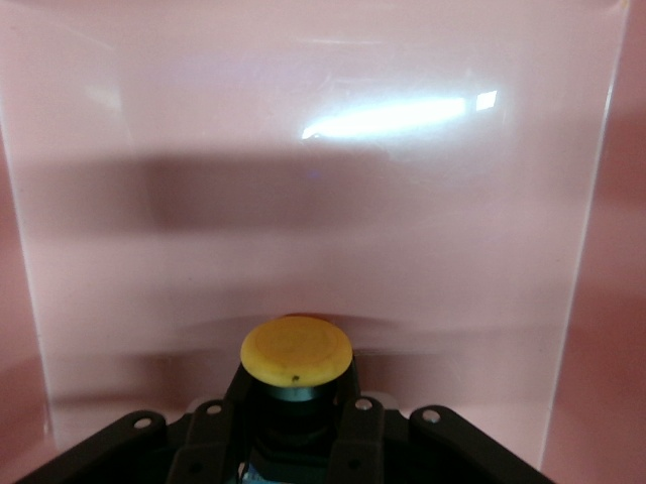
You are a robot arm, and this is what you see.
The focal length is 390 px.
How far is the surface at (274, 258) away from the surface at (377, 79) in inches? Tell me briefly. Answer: ~2.9in
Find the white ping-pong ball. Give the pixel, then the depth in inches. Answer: I don't see a white ping-pong ball.
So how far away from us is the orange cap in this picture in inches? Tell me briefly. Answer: 5.2in, roughly.
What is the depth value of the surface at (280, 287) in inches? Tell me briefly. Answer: Its depth is about 6.0in.
